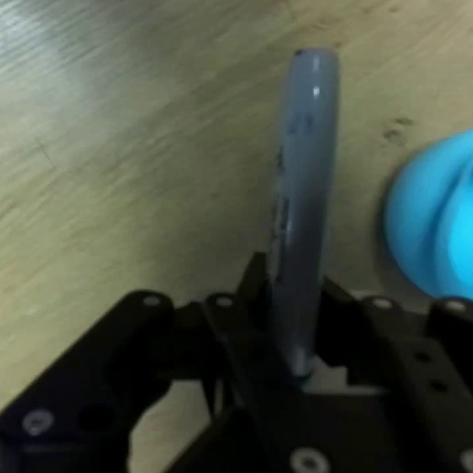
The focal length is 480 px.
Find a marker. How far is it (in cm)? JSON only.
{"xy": [306, 165], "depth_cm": 11.6}
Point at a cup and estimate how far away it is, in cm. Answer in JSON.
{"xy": [416, 217], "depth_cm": 25.0}
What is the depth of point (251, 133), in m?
0.271
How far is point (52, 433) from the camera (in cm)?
8.3
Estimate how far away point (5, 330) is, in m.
0.287
